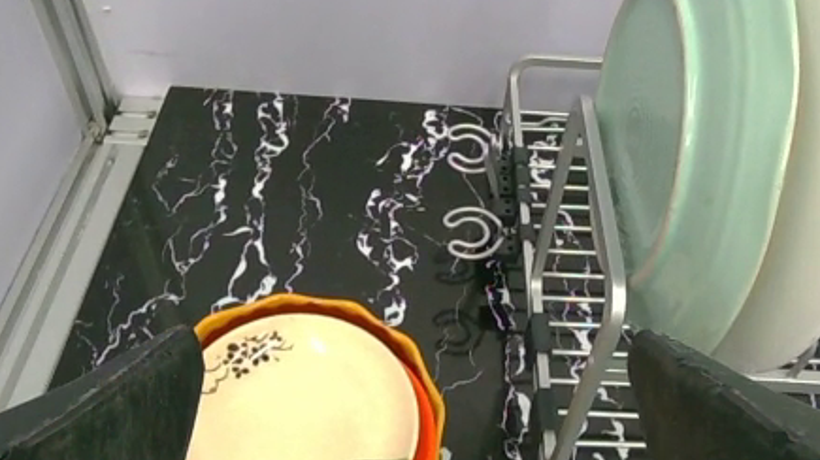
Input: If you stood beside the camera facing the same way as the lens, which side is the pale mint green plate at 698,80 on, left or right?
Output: right
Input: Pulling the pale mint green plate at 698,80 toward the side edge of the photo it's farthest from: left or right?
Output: left
